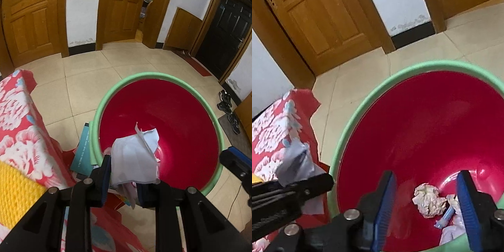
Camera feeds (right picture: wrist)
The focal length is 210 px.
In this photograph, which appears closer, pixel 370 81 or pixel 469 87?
pixel 469 87

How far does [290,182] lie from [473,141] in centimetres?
30.5

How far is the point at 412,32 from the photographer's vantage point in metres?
1.53

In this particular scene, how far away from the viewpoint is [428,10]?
1405 mm

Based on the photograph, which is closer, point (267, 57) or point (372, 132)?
point (372, 132)

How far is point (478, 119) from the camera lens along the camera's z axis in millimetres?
285

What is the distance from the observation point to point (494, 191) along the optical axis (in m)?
0.33

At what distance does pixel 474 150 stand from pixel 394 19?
4.606 ft

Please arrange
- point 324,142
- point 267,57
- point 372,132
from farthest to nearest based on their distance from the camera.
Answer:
point 267,57 > point 324,142 > point 372,132

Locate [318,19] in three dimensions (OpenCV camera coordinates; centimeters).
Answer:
(-58.4, -93.5, 165.6)

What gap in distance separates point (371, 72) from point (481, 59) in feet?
2.68

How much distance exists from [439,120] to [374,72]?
1.28 metres

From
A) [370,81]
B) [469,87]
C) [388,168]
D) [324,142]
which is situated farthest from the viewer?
[370,81]

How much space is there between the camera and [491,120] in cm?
25.8

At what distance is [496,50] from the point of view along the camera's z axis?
1.06 metres

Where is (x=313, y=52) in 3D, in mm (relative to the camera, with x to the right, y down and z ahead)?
(-661, -697, 1888)

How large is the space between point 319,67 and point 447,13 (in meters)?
1.35

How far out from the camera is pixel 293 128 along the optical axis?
1.211 feet

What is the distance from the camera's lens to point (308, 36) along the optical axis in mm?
1769

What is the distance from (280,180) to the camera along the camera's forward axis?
17.6 cm

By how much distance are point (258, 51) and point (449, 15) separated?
1.76 m

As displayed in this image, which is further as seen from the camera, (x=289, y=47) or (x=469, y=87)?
(x=289, y=47)

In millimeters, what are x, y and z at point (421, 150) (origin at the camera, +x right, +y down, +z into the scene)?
(80, 46, 381)
